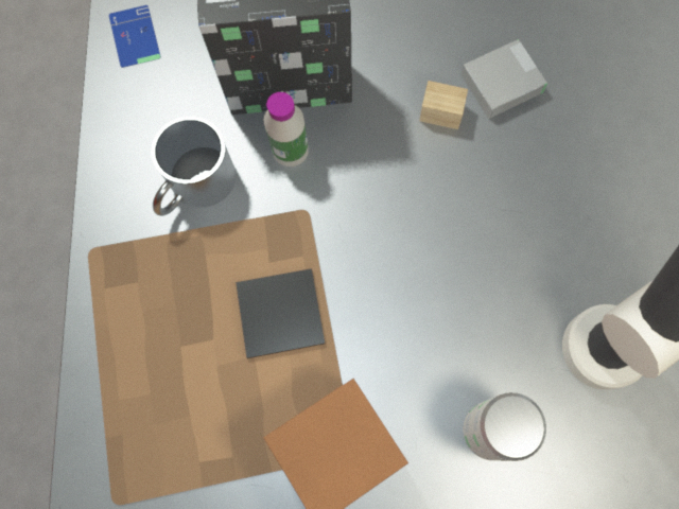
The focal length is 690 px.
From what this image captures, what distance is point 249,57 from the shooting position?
78.7 cm

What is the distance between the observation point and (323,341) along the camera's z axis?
2.666ft

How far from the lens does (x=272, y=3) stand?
72.9 cm

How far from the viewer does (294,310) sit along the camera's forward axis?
82.4cm

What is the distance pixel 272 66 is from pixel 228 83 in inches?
2.41

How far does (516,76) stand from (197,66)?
418mm

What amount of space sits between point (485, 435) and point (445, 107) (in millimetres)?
407

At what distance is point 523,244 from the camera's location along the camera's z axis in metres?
0.850

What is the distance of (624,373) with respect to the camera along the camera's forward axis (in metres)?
0.768

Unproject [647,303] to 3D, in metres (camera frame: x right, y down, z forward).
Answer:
(0.274, 0.044, 0.601)

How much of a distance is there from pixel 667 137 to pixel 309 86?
18.57 inches

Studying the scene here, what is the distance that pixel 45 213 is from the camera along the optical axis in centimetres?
167.0

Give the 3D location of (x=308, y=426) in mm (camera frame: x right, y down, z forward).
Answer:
(-32, 176, 712)

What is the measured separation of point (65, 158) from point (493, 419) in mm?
1371

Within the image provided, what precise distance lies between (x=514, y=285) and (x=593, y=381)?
0.145 m

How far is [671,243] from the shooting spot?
0.846 m

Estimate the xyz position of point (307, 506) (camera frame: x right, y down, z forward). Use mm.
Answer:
(-32, 250, 691)

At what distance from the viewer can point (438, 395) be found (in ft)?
2.630
